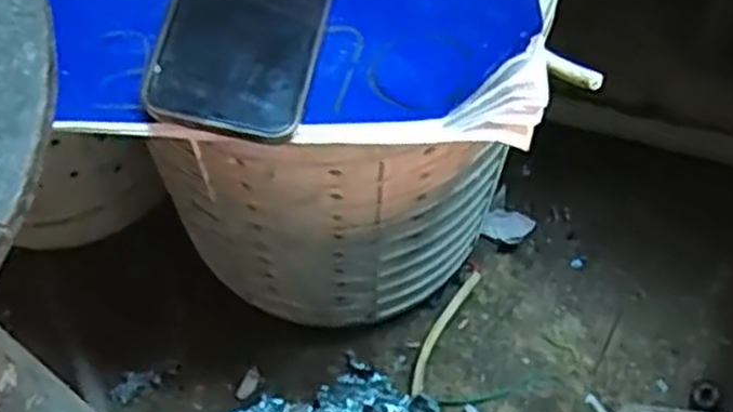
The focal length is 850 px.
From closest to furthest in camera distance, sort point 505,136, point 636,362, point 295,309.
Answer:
point 505,136 < point 295,309 < point 636,362

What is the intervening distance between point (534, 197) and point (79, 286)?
44.4 cm

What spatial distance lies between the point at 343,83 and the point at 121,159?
1.071ft

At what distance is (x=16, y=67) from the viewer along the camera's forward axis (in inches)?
7.79

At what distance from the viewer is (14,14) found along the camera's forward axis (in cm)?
20.5

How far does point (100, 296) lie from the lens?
2.675 ft

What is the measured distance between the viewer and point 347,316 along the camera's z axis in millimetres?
688

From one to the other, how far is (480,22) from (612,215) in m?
0.425

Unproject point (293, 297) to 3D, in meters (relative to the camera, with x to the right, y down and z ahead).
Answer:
(-0.056, 0.070, 0.648)

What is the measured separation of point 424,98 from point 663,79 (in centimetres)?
37.9

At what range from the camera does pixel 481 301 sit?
2.545ft

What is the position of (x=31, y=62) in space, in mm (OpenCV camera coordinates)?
(-79, -34, 199)

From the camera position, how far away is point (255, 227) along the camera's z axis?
560mm

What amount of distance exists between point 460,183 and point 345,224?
0.079 m

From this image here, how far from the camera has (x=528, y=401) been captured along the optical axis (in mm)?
730

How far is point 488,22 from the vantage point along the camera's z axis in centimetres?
45.5

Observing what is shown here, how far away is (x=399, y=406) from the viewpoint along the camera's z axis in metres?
0.670

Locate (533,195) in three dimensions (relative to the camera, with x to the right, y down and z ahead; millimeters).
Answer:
(161, -10, 827)

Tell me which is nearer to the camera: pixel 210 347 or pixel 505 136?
pixel 505 136

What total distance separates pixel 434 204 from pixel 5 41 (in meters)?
0.379

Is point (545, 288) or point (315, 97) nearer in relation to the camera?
point (315, 97)

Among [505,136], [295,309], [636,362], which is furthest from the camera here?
[636,362]

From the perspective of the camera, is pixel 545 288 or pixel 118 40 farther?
pixel 545 288
